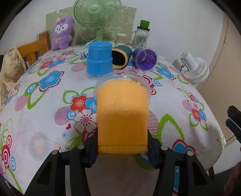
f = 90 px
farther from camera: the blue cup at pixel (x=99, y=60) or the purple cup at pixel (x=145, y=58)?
purple cup
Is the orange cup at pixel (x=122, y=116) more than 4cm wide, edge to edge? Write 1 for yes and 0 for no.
1
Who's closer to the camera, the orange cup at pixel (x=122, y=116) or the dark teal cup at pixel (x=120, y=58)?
orange cup
